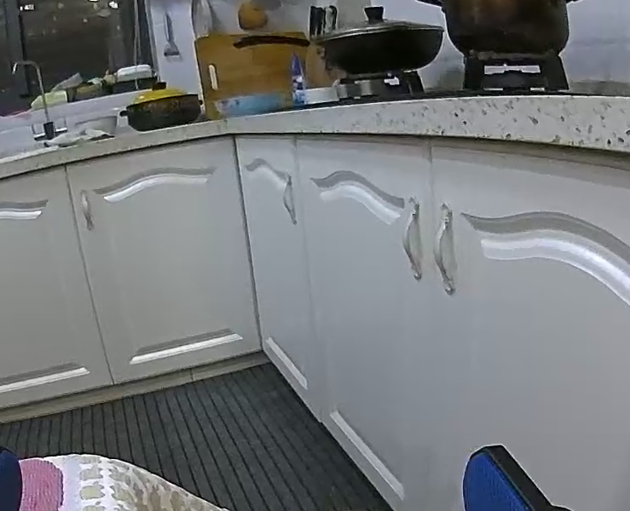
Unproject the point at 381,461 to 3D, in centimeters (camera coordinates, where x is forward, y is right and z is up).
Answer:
(91.8, 13.1, -37.5)

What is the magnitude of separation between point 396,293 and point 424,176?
19.9 cm

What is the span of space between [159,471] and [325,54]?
1.063m

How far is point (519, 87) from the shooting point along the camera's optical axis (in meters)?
0.822

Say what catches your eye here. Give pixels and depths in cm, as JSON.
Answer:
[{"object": "lidded pot", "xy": [507, 3], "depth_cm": 73.1}, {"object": "speckled counter", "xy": [529, 117], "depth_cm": 42.5}]

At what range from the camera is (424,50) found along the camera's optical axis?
115.1 cm

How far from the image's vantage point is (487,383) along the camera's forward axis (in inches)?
23.40

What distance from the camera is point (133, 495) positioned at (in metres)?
0.355

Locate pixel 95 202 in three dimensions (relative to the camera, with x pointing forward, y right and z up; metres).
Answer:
(1.322, -0.583, 0.151)

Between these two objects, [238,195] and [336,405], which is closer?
[336,405]

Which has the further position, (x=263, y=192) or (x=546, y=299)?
(x=263, y=192)

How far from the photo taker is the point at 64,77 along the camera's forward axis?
5.876ft

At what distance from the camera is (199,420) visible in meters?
1.332

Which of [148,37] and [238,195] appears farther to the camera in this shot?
[148,37]

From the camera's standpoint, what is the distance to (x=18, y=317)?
1.295 m

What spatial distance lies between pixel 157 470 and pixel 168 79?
4.578 feet

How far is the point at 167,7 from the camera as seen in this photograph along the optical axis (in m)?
1.782

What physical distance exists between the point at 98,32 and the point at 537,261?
1.910 metres
